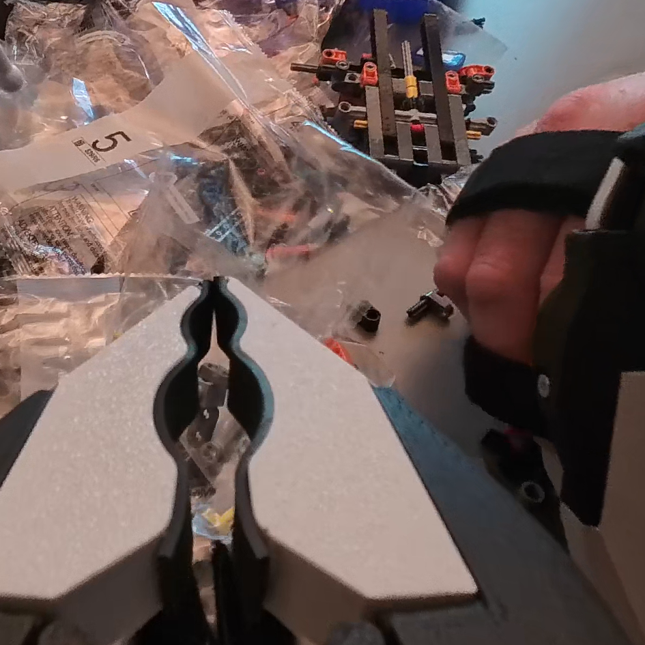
the spot at pixel x=22, y=312 distance from viewpoint: 20.0 centimeters.
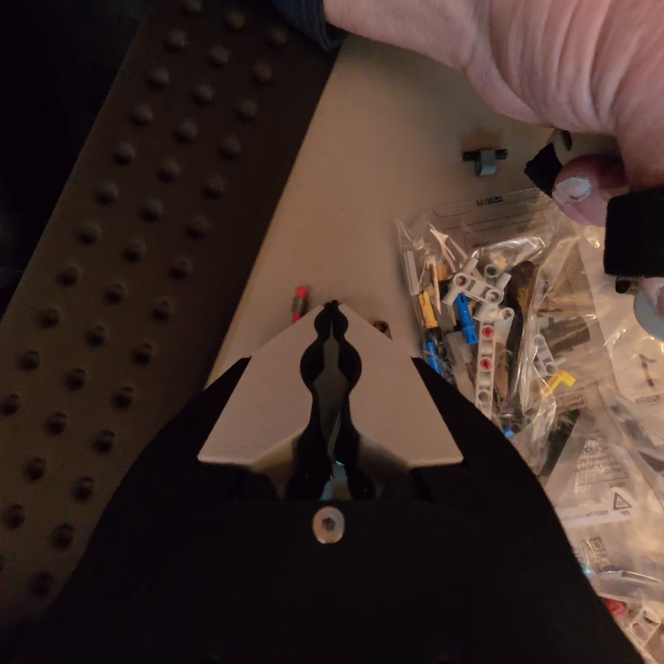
the spot at pixel x=518, y=225 distance from viewpoint: 15.5 centimeters.
